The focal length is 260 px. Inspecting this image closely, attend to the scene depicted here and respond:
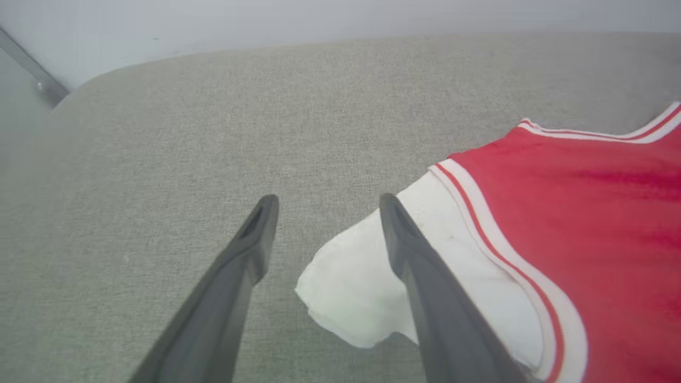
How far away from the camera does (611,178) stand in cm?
16.9

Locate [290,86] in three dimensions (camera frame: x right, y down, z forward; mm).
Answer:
(-48, -96, 260)

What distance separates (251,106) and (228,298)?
0.703 ft

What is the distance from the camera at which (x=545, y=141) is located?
0.189 meters

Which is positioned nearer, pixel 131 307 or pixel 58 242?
pixel 131 307

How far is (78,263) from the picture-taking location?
0.173 metres

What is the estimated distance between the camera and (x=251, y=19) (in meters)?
0.452

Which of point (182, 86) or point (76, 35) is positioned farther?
point (76, 35)

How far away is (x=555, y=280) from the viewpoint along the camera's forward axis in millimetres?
133

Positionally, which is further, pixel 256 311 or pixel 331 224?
pixel 331 224

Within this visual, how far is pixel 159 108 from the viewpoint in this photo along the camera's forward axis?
0.839 ft

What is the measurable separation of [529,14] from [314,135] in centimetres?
51.3

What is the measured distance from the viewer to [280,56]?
0.987ft

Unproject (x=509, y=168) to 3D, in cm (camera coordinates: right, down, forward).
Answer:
(11.9, -1.1, 18.0)

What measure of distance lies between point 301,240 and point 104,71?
641mm

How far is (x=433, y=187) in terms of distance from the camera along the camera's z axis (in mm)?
175

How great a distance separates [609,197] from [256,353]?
0.783 feet
